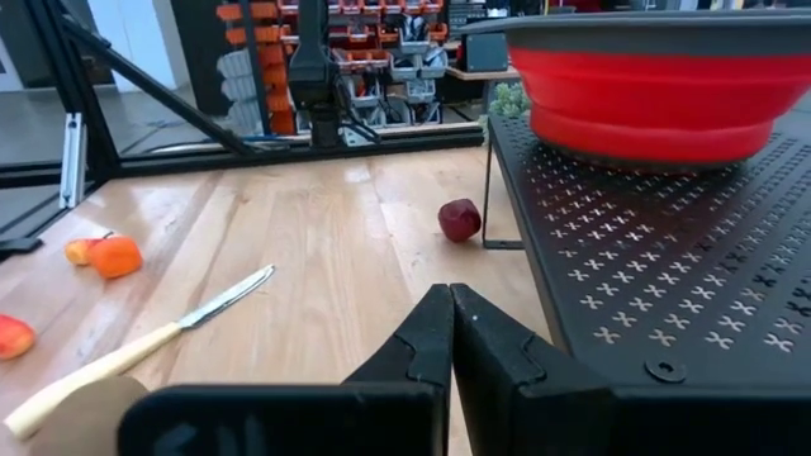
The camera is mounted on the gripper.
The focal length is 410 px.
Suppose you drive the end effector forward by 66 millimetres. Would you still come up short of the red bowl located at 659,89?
yes

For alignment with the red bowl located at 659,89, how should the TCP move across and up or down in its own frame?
right: 4.4 inches, up: 2.0 inches

